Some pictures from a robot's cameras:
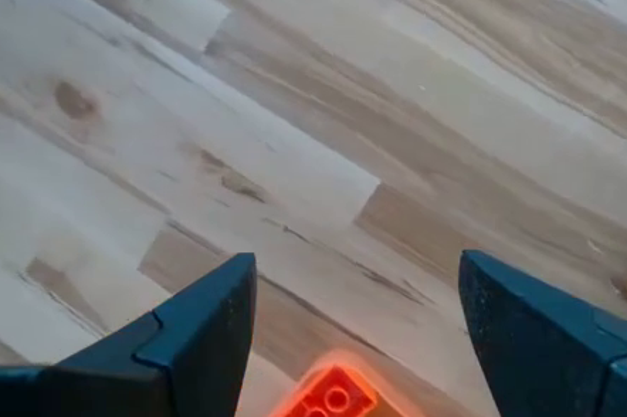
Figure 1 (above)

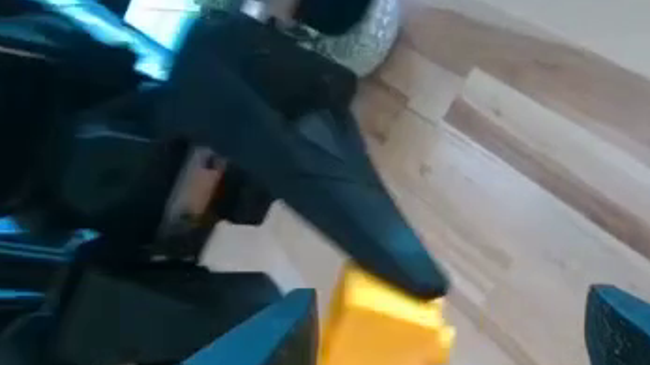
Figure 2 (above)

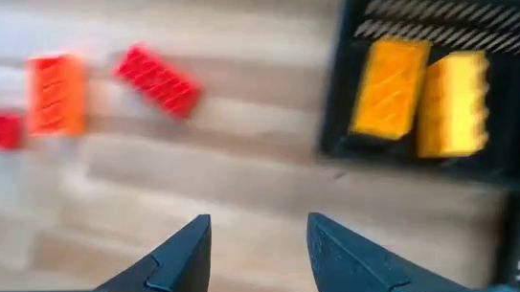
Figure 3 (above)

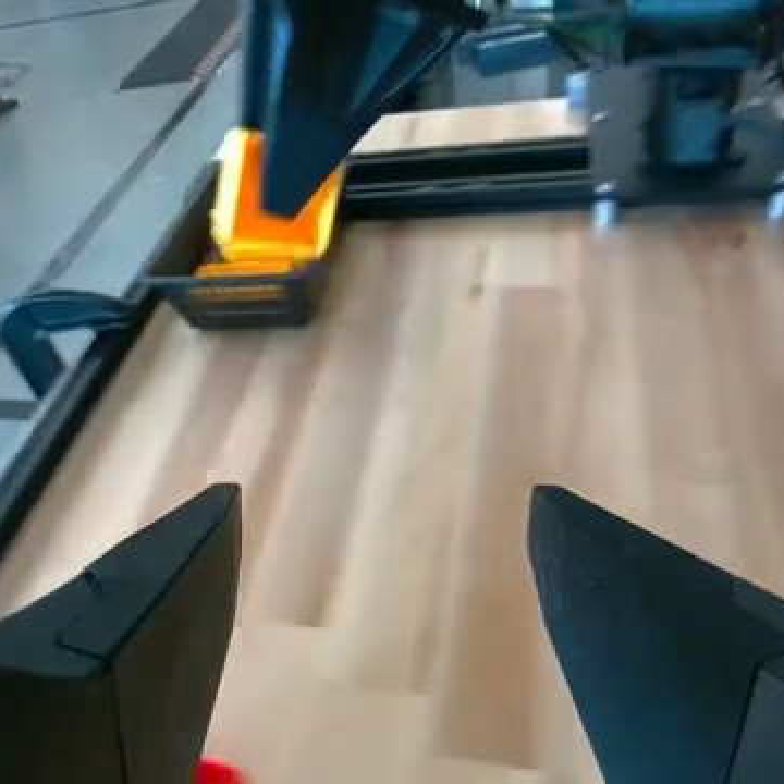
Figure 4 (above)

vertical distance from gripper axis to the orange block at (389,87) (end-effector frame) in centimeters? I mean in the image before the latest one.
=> up by 3.6 centimetres
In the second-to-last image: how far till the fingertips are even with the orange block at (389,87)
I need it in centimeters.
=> 13.2 centimetres
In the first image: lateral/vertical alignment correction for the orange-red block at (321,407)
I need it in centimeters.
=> left by 0.9 centimetres, then down by 13.6 centimetres
